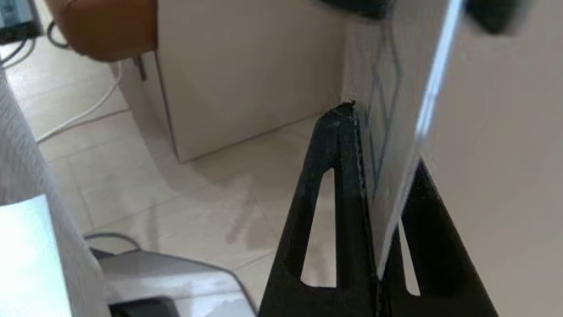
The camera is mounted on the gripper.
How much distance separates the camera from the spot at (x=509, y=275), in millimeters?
712 mm
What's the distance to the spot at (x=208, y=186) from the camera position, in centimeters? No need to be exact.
112 cm
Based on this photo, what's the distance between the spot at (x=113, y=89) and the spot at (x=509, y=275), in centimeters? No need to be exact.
93 cm
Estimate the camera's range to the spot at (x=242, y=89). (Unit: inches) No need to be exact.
44 in
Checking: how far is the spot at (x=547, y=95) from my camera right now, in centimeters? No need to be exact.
51 cm
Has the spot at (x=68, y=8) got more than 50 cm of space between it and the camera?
yes
